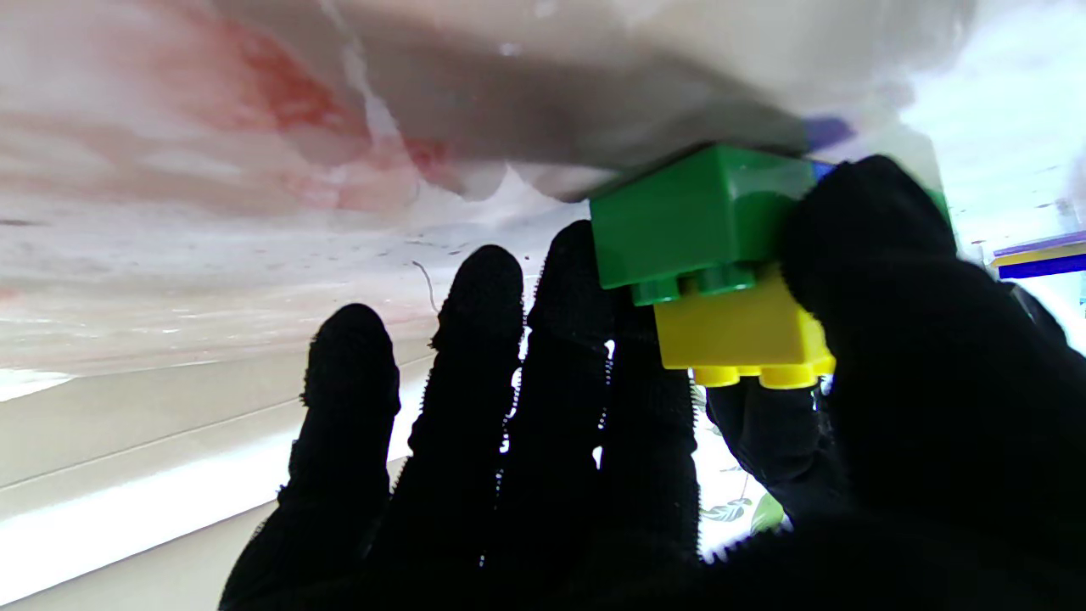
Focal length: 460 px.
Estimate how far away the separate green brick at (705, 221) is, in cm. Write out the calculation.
Actual size ~ 2.4 cm
Opposite edges: (695, 153), (717, 294)
Size in the image = sqrt((717 - 695)**2 + (294 - 153)**2) = 143 px
Distance from the camera = focal length * actual size / size in the image = 460 * 2.4 / 143 = 7.7 cm
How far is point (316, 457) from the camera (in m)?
0.10
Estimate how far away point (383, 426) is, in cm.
10.9
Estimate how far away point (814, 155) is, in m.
0.09
